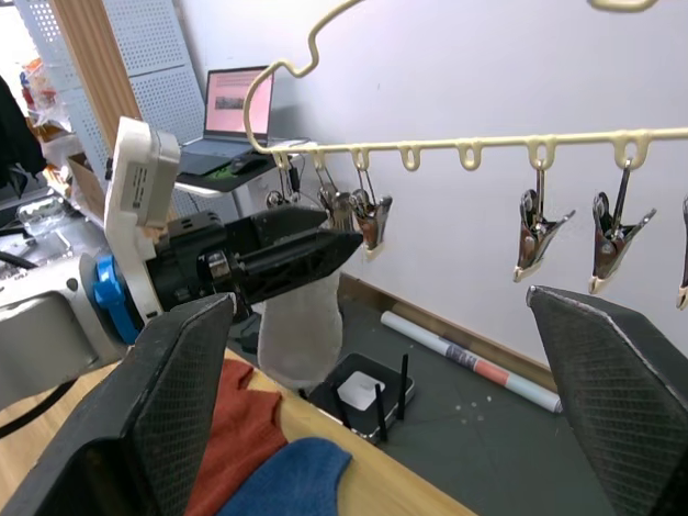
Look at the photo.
Say which is more distant from the camera: the spot at pixel x=139, y=208 or the spot at pixel x=361, y=161.
The spot at pixel x=361, y=161
Compare the depth of the light grey sock located at x=302, y=331 and the spot at pixel x=595, y=404; which is closer to the camera?
The spot at pixel x=595, y=404
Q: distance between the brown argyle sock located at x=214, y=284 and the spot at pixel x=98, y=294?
Not in view
What depth would a depth sensor at the camera report for the spot at pixel x=61, y=299?
Around 0.203 m
